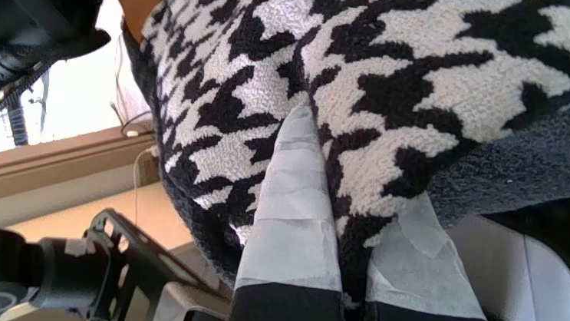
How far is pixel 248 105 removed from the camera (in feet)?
0.496

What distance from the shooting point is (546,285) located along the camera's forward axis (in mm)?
397

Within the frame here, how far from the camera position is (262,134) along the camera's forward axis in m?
0.148

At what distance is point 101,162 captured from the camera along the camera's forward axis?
1.563m

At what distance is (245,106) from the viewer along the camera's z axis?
0.152 metres

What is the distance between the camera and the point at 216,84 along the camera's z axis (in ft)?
0.526
